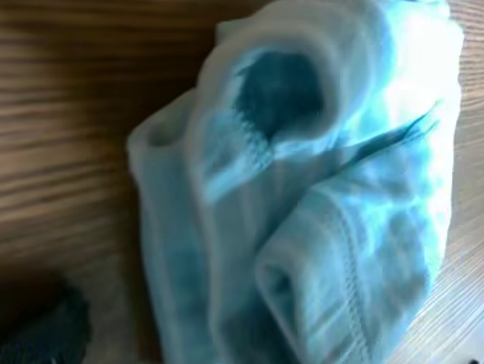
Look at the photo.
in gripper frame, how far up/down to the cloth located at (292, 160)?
1.2 in up
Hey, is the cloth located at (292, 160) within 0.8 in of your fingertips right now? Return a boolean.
false
